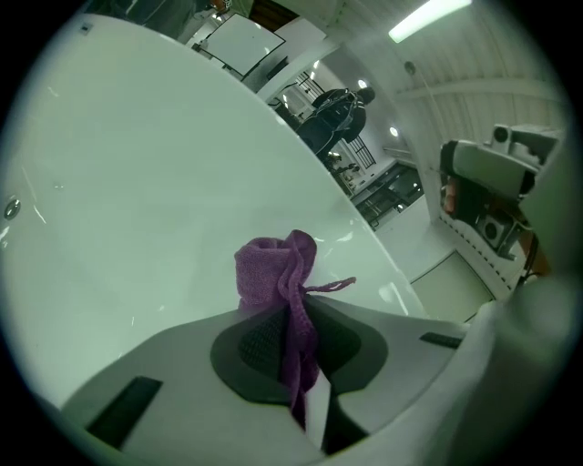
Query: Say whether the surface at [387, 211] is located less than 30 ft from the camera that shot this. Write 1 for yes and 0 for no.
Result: 1
